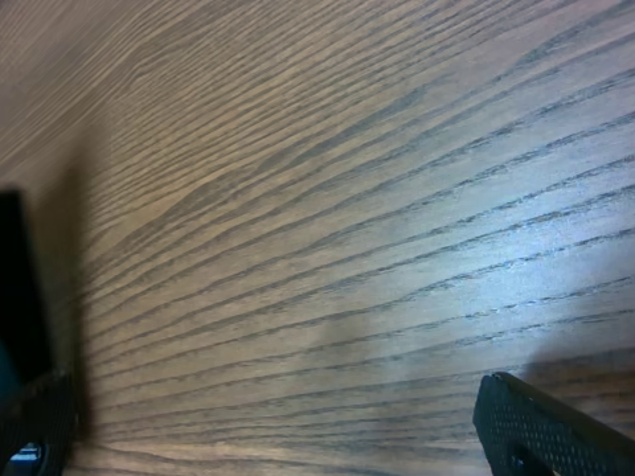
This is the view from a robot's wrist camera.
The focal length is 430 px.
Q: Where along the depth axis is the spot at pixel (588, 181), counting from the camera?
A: The spot at pixel (588, 181) sits about 13.1cm away.
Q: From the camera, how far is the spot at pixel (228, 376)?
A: Around 18.8cm.
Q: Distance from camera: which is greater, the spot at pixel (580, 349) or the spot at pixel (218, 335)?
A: The spot at pixel (218, 335) lies farther out.
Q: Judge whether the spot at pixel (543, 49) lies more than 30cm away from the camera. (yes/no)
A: No.
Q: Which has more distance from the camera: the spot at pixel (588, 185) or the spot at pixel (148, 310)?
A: The spot at pixel (148, 310), it's more distant.
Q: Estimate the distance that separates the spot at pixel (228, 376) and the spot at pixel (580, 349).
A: They're about 13.2cm apart.
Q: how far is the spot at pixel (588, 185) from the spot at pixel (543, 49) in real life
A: Roughly 4.5cm.
